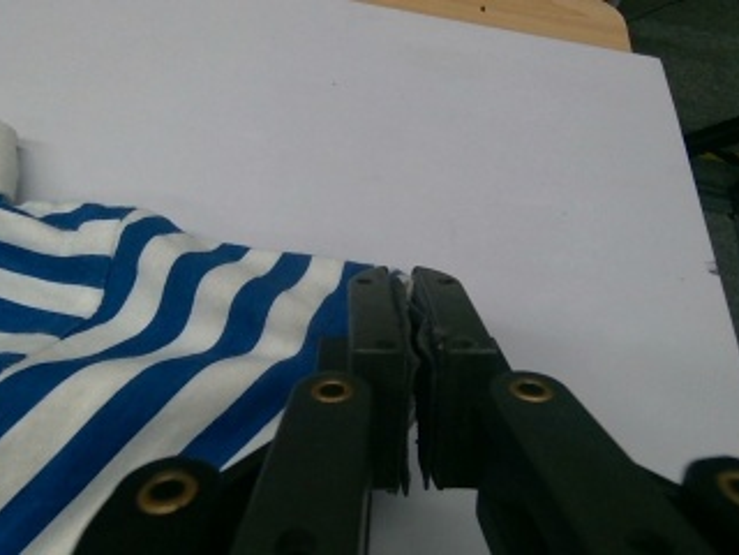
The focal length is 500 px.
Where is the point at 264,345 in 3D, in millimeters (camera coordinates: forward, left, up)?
(118, 25, -16)

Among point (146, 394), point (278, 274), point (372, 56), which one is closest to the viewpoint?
point (146, 394)

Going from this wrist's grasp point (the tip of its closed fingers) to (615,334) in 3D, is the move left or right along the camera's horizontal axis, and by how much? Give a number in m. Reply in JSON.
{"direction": "right", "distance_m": 0.068}

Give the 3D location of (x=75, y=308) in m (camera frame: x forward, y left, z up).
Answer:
(0.133, 0.080, -0.008)

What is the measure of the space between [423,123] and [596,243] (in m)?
0.079

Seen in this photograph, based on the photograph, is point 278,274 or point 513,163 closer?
point 278,274

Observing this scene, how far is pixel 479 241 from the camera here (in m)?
0.168

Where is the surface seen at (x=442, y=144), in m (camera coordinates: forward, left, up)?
(0.193, -0.028, 0.051)

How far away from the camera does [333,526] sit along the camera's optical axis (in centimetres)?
4.7

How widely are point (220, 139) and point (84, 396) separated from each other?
11.6cm

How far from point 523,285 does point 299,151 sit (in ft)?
0.298

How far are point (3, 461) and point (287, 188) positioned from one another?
0.369 ft

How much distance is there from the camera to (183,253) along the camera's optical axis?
0.143 m

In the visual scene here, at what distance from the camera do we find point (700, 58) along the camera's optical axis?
152.6 centimetres

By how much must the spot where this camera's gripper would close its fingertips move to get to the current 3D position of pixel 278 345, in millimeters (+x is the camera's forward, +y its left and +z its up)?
(6, 28, -10)

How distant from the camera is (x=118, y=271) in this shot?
0.138 meters

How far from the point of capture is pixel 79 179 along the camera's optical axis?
0.161 meters

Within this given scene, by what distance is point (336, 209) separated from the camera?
0.168 meters

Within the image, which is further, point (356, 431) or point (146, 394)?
point (146, 394)

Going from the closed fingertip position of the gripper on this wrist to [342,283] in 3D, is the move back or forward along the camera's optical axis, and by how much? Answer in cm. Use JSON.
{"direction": "forward", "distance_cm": 2.9}

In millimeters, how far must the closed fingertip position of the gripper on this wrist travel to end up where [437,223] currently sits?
65

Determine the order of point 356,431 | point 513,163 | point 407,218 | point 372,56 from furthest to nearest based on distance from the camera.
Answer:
1. point 372,56
2. point 513,163
3. point 407,218
4. point 356,431

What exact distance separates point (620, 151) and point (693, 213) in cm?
3.7

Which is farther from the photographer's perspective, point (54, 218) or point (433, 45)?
point (433, 45)

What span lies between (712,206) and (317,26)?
1.299 m

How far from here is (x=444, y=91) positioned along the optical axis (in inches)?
8.32

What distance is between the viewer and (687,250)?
0.580 feet
